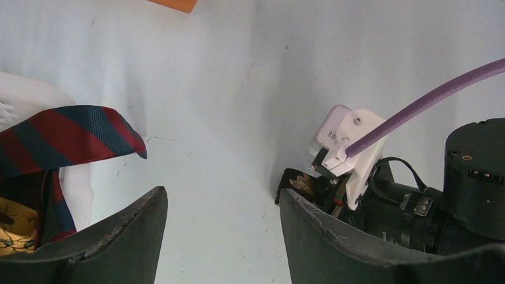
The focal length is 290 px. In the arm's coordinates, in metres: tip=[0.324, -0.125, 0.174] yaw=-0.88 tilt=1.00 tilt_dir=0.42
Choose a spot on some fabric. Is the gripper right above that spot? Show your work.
Fabric: at (79, 134)
Going straight down, the gripper lands at: (161, 185)
Gap right in the picture ≈ -0.071 m
Gap up in the picture ≈ 0.035 m
Picture right, in the arm's axes = (cos(yaw), sin(yaw)) = (cos(-0.88), sin(-0.88)) = (0.637, -0.771)
Picture up, in the arm's axes = (-sin(yaw), cos(yaw)) = (0.771, 0.637)
Move = gap right * picture right + gap up * picture up = -0.071 * (0.637, -0.771) + 0.035 * (0.771, 0.637) = (-0.018, 0.077) m
Goal = tip + move = (0.324, -0.125) + (-0.018, 0.077) = (0.306, -0.048) m
Length of the move = sqrt((-0.018)^2 + 0.077^2) = 0.079 m
Lined up (within 0.02 m)? 0.079 >= 0.02, so no
